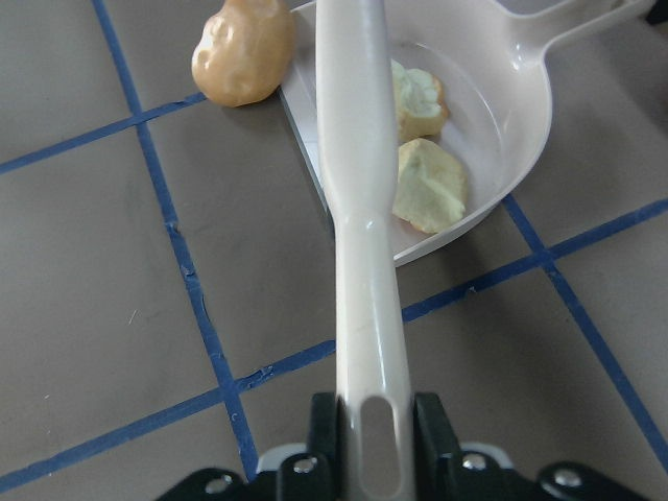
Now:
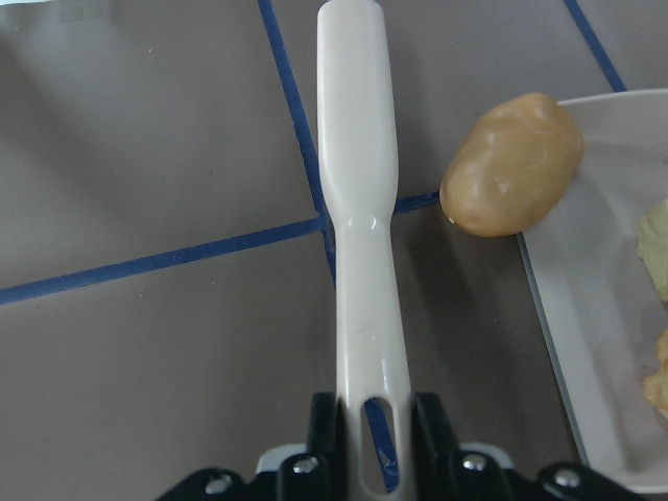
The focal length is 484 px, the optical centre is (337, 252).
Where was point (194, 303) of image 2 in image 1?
[38, 188]
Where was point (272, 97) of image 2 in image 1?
[97, 35]
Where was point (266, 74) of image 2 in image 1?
[92, 20]
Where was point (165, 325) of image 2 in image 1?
[16, 206]
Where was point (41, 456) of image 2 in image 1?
out of view
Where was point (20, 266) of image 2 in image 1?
out of view
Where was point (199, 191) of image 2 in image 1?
[40, 110]
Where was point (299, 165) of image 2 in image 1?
[118, 80]
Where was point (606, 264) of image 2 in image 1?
hidden
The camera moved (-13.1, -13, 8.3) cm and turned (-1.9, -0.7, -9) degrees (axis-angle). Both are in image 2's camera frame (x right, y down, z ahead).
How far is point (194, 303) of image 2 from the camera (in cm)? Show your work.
In image 1: (38, 188)
Lens distortion: small
Corrected for the turn = (38, 188) rotated by (1.9, 0.7, 9) degrees = (59, 127)
Shift in y = 127 − 303 = -176 px
Pixels from centre = 127 − 252 = -125 px
Depth = (focal length × move down − pixels from centre × move ahead) / shift = (484 × (-13) − (-125) × 8.3) / (-176) = (-6292 − (-1037.5)) / (-176) = -5254.5 / (-176) = 29.9 cm
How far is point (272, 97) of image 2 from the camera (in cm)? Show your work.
In image 1: (97, 35)
Lens distortion: small
Corrected for the turn = (97, 35) rotated by (1.9, 0.7, 9) degrees = (139, -18)
Shift in x = 139 − 272 = -133 px
Pixels from centre = 139 − 337 = -198 px
Depth = (focal length × move right − pixels from centre × move ahead) / shift = (484 × (-13.1) − (-198) × 8.3) / (-133) = (-6340.4 − (-1643.4)) / (-133) = -4697 / (-133) = 35.3 cm
